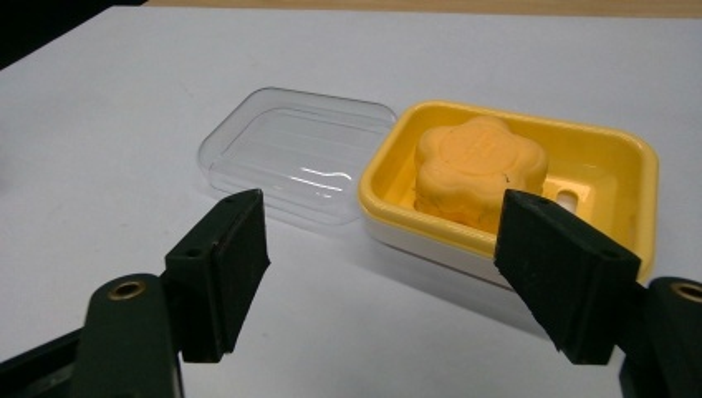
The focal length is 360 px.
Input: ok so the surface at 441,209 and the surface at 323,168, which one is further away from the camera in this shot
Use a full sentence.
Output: Out of the surface at 441,209 and the surface at 323,168, the one further from the camera is the surface at 323,168.
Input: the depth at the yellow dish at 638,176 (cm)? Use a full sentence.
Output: The distance from the camera to the yellow dish at 638,176 is 16.8cm.
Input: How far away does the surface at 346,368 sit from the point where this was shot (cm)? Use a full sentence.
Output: The surface at 346,368 has a depth from the camera of 16.3cm.
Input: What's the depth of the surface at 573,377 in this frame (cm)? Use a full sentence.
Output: The z-distance from the camera to the surface at 573,377 is 14.7cm.
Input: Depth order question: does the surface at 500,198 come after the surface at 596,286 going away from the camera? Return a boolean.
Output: True
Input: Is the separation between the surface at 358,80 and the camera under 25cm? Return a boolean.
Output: False
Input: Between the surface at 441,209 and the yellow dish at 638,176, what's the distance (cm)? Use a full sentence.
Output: The actual distance between the surface at 441,209 and the yellow dish at 638,176 is close to 9.4cm.
